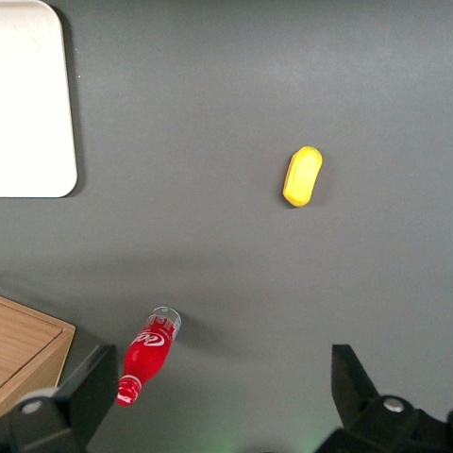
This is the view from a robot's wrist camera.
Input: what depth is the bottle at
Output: 47.6 centimetres
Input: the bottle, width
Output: 5.0 centimetres
